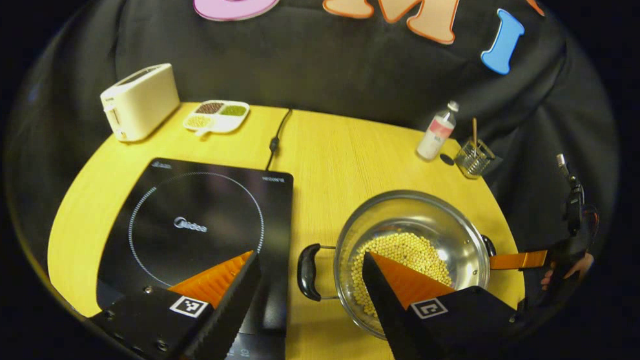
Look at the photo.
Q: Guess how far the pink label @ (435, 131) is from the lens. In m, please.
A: approx. 0.408 m
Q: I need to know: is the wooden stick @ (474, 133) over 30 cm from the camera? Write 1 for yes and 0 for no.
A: 1
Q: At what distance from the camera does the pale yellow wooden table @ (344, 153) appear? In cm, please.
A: approx. 45.4 cm
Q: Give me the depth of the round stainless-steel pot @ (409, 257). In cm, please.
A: approx. 26.9 cm
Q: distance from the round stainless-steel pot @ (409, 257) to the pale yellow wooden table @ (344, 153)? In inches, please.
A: approx. 11.1 in
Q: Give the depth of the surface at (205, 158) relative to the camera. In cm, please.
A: approx. 36.6 cm
